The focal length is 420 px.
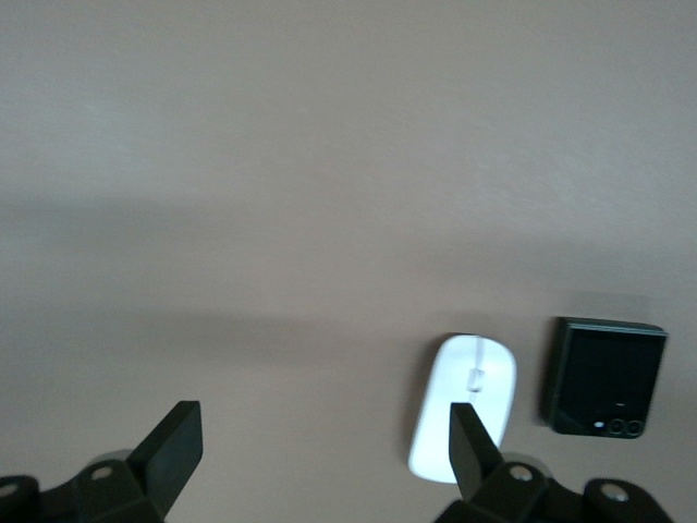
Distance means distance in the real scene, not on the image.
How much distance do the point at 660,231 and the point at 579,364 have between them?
108 millimetres

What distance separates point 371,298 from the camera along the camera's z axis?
29.0 centimetres

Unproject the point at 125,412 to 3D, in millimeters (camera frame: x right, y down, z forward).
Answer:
(-161, 104, 298)

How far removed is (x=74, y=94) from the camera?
0.263 meters

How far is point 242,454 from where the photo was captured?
30.7cm

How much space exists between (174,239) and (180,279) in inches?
1.08

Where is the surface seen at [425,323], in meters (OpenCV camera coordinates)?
(0.051, 0.040, 0.294)

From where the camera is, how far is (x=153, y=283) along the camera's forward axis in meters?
0.284

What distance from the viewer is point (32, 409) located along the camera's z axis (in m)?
0.296

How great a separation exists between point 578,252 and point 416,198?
0.392 feet

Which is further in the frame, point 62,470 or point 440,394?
point 62,470

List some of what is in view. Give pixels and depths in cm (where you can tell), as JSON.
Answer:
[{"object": "phone", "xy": [604, 376], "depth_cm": 28.8}, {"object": "mouse", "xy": [442, 409]}]

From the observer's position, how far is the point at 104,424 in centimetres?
29.9

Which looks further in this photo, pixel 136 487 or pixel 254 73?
pixel 254 73

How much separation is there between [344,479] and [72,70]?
1.089 feet

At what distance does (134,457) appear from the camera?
0.115 m

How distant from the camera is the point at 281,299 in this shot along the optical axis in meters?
0.288
